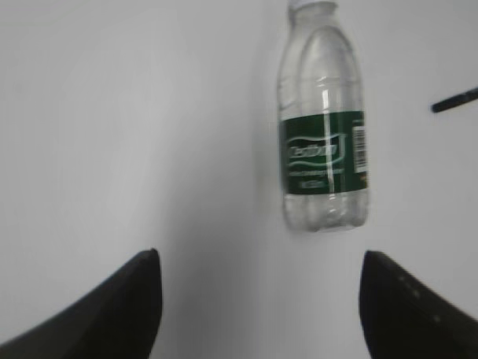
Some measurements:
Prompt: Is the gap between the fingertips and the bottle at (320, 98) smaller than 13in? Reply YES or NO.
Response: YES

